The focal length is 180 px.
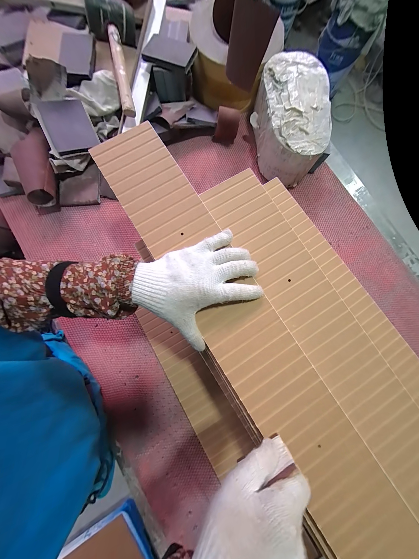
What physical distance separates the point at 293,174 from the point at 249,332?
45.2 cm

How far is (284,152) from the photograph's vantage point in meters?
0.440

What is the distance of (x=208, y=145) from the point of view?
0.564 meters

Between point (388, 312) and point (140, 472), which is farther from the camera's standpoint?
point (388, 312)

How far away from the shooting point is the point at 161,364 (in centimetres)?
44.5

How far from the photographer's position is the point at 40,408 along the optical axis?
0.238 metres

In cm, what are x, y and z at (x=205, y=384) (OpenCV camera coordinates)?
(-1.0, 25.2, 44.1)

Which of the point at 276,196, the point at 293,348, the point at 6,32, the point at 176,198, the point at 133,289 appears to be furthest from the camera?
the point at 6,32

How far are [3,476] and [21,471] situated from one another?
0.020 metres

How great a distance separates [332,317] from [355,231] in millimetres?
369

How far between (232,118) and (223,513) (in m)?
0.714

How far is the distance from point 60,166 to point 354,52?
1.676 meters

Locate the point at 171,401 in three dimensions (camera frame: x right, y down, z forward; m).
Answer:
(-0.092, 0.297, 0.447)

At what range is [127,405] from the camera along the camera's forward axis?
0.440 meters

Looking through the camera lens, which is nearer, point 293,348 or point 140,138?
point 293,348

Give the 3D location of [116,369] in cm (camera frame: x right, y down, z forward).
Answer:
(-22.9, 22.1, 45.4)

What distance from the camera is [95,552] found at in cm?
89.9

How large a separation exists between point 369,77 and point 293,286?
6.529 feet

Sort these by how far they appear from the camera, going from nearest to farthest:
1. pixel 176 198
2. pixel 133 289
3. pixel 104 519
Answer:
1. pixel 133 289
2. pixel 176 198
3. pixel 104 519

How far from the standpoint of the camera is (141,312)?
0.462 m

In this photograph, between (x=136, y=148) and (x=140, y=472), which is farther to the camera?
(x=140, y=472)

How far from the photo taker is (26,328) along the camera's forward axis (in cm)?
25.1

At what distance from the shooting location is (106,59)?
0.487 meters
